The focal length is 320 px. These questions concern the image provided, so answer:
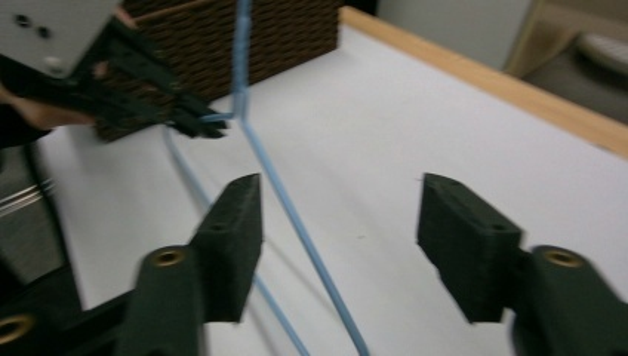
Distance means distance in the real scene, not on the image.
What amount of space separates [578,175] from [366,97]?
0.248m

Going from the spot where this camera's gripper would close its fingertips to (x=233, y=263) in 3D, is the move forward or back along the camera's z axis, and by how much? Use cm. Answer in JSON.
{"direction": "back", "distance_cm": 4.1}

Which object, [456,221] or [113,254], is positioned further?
[113,254]

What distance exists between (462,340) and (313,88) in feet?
1.135

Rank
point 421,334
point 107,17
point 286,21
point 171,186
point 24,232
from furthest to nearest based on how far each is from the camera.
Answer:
point 24,232 → point 286,21 → point 171,186 → point 421,334 → point 107,17

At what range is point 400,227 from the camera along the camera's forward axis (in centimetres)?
29.2

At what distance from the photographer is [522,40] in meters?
1.262

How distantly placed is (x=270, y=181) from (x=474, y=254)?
0.279 metres

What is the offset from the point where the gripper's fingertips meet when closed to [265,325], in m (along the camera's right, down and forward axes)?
(-0.045, 0.104, 0.128)

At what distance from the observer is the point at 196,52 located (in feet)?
1.267

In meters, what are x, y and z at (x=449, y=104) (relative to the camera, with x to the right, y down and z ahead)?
(0.174, -0.093, 0.410)

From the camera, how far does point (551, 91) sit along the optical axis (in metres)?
1.397

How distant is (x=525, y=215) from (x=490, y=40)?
1334 millimetres

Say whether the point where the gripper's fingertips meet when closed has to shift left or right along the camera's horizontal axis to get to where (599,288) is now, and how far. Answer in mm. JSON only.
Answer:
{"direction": "right", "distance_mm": 43}

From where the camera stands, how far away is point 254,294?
0.845 feet

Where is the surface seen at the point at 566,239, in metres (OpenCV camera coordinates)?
(0.218, 0.053, 0.275)

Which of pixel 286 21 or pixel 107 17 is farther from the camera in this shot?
pixel 286 21

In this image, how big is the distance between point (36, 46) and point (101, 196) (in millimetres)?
203

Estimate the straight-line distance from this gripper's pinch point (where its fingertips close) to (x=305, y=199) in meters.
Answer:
0.209

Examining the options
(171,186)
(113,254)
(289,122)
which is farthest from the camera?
(289,122)

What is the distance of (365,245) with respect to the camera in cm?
28.2

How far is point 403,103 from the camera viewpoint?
418mm

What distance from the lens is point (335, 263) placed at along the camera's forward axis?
10.73 inches

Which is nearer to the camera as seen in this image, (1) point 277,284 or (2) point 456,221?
(2) point 456,221

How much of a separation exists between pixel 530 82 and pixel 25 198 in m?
2.220

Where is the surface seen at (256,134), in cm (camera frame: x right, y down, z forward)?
(-6.9, -5.3, 39.2)

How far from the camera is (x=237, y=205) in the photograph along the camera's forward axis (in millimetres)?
83
